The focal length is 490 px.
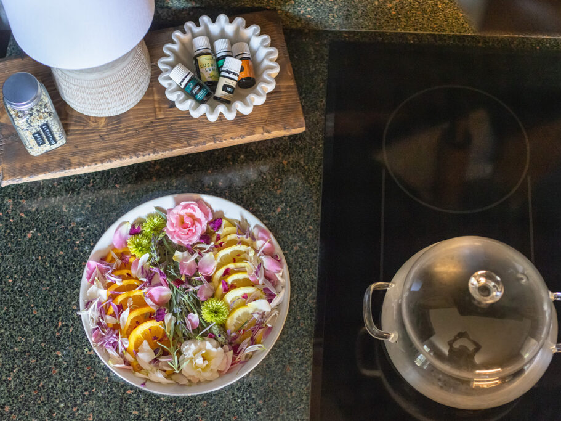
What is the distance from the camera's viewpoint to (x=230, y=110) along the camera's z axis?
2.47 feet

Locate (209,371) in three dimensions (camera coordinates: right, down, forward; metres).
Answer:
(-0.10, 0.23, 0.69)

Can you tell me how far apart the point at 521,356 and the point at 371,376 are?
8.7 inches

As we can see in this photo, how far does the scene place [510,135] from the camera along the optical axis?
2.82 ft

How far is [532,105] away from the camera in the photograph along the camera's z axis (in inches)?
34.8

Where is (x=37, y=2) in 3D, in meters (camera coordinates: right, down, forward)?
(-0.28, -0.24, 0.56)

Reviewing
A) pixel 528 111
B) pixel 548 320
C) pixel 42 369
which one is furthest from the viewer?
pixel 528 111

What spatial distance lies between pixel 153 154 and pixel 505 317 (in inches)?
21.7

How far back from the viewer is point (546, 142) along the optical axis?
0.86 meters

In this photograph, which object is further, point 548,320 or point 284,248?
point 284,248

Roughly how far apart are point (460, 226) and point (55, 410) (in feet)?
2.26

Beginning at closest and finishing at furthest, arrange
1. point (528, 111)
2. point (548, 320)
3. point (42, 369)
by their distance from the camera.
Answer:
point (548, 320)
point (42, 369)
point (528, 111)

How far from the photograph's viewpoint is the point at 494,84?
90 centimetres

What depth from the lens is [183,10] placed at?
0.89m

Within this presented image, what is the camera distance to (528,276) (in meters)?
0.63

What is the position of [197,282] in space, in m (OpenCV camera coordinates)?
(-0.12, 0.11, 0.73)

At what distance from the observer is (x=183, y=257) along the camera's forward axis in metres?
0.73

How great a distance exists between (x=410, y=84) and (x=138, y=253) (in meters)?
0.55

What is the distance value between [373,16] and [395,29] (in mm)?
62

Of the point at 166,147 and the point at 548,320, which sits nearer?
the point at 548,320

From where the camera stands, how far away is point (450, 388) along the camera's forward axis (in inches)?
24.7

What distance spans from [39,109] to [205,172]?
0.88ft
